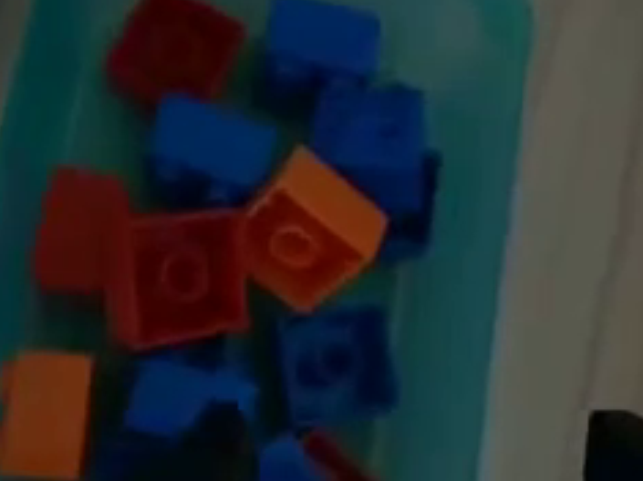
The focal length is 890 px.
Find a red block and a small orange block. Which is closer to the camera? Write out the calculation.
Red block: pixel (179, 42), depth ≈ 25.8 cm
Small orange block: pixel (39, 383), depth ≈ 22.4 cm
Comparison: 22.4 < 25.8
Answer: small orange block
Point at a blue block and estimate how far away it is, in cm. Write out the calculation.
Position in the image: (337, 367)
Edge pixels: (329, 311), (345, 421)
Size in pixels = sqrt((345 - 329)^2 + (421 - 311)^2) = 111 px
Real size ≈ 3.2 cm
Depth = focal length * real size / size in pixels = 890 * 3.2 / 111 = 25.7 cm
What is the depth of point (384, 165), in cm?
24.8
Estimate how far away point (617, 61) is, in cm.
32.3
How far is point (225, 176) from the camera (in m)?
0.241
